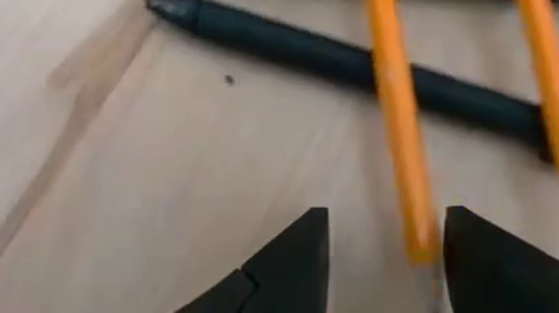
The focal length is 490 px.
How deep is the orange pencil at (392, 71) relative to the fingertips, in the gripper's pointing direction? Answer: 10 millimetres.
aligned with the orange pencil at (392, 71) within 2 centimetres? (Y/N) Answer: N.
